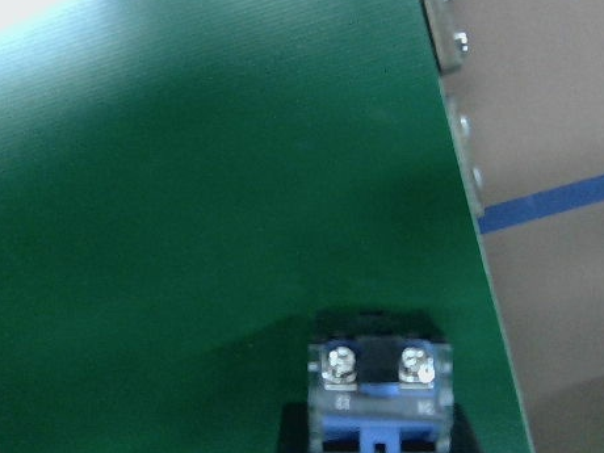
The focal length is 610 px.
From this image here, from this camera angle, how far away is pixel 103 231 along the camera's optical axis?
0.167m

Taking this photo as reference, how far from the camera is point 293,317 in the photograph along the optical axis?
0.557 feet

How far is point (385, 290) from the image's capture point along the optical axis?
16.7cm

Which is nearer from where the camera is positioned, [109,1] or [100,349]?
[109,1]

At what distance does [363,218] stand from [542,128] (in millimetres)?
100

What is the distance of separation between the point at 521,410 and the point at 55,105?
153mm

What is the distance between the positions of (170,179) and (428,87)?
2.83 inches

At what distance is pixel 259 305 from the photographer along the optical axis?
0.170m

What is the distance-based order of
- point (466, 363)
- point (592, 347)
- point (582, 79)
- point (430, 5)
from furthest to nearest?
point (592, 347) > point (582, 79) > point (466, 363) > point (430, 5)

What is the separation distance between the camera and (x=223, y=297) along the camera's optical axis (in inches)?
6.68

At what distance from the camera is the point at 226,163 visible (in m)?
0.161

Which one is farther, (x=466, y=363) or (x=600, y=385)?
(x=600, y=385)

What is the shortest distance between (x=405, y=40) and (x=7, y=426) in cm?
15.5

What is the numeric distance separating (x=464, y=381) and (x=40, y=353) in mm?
120

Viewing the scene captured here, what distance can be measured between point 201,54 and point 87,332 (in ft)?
0.272

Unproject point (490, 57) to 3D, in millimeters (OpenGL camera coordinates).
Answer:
(69, 62, -217)

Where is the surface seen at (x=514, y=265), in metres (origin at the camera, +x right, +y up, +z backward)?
(0.083, -0.015, -0.234)

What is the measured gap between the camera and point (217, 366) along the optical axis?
0.572 ft

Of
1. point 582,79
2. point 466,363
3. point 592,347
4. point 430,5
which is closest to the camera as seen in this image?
point 430,5

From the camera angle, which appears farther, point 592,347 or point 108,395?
point 592,347

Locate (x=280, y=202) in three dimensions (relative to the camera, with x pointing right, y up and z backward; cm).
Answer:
(-0.6, 0.6, -16.3)

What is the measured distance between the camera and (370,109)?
156 mm

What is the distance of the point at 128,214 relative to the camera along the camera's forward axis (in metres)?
0.166
